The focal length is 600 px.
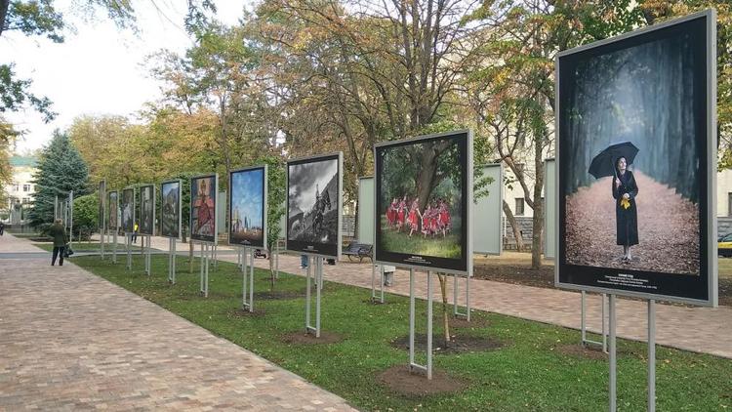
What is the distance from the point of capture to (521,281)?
1805cm

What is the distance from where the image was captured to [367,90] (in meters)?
24.3

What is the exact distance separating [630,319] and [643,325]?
67 centimetres

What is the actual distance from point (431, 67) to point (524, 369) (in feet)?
48.0

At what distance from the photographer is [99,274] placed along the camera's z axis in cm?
1922

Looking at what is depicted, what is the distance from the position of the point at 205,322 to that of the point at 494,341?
4.93 m

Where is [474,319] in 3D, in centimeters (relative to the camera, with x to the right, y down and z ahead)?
(199, 208, 1101)

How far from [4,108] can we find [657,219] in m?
22.4

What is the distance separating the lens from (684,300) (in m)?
3.71

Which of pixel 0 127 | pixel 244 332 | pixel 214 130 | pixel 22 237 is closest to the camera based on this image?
pixel 244 332

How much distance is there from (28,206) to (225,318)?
55.2m

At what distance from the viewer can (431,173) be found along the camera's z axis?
688 cm

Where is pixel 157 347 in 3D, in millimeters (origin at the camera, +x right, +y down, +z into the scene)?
(-2876, 1946, 8320)

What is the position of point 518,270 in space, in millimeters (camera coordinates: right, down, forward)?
(5364, 2279, 21172)

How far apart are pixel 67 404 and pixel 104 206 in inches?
813

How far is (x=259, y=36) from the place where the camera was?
2150 centimetres

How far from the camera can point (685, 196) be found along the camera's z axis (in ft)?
12.4

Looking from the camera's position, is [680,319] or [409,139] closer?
[409,139]

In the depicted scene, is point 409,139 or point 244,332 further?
point 244,332

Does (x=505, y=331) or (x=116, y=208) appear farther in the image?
(x=116, y=208)

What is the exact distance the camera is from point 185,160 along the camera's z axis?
34656 millimetres

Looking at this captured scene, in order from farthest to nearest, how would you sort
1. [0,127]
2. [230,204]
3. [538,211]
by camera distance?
[0,127] → [538,211] → [230,204]

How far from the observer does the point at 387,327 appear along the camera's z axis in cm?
1012
